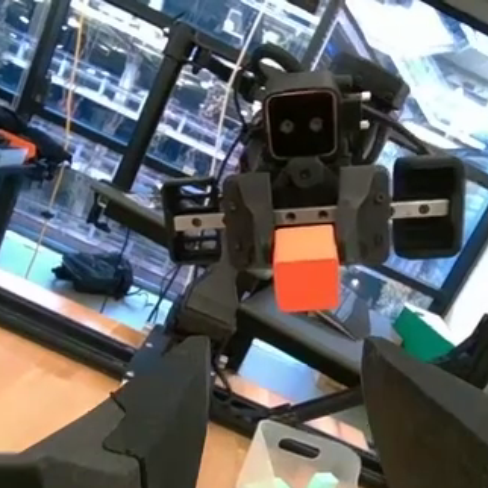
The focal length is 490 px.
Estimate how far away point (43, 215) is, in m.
3.26
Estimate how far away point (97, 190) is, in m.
1.13
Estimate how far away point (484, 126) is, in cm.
328.1
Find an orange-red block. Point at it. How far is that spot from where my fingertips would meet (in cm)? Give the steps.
Where the fingertips would meet: at (285, 363), depth: about 11.0 cm
Orange-red block: at (306, 256), depth: about 23.5 cm
Forward = object depth - fingertip depth = 23.5 - 11.0 = 12.5 cm
Right of the fingertips: about 2.2 cm
Down from the fingertips: about -2.9 cm
Total distance = sqrt(forward^2 + right^2 + down^2) = sqrt(12.5^2 + 2.2^2 + (-2.9)^2) = 13.0 cm
